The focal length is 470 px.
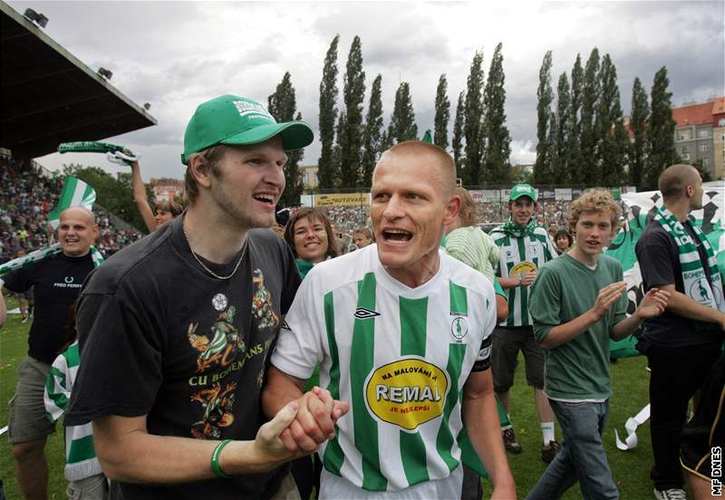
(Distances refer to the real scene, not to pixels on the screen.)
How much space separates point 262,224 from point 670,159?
164 ft

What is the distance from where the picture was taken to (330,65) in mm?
41406

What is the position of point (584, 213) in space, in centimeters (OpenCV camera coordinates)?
(163, -27, 341)

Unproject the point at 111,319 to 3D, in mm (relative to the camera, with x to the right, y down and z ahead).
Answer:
(-801, 221, 1482)

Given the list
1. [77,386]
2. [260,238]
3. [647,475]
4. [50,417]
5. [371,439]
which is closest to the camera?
[77,386]

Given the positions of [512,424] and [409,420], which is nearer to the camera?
[409,420]

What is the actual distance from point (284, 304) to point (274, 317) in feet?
0.90

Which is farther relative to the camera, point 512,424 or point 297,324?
point 512,424

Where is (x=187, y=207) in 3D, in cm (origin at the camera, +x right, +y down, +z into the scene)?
(-73, -18, 194)

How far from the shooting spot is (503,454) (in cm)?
195

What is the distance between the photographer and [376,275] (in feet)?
6.36

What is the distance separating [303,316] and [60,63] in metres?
26.0

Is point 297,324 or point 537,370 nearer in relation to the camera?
point 297,324

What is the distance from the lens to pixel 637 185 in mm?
43188

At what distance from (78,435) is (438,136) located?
42.5 m

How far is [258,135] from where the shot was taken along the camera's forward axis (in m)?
1.78

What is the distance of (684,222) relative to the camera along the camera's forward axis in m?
3.79

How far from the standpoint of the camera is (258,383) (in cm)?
192

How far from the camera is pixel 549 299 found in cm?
332

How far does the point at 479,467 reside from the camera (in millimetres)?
2045

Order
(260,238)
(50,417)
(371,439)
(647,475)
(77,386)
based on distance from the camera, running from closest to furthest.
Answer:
(77,386)
(371,439)
(260,238)
(50,417)
(647,475)

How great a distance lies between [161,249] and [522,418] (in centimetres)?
524

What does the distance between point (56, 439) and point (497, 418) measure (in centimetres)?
560
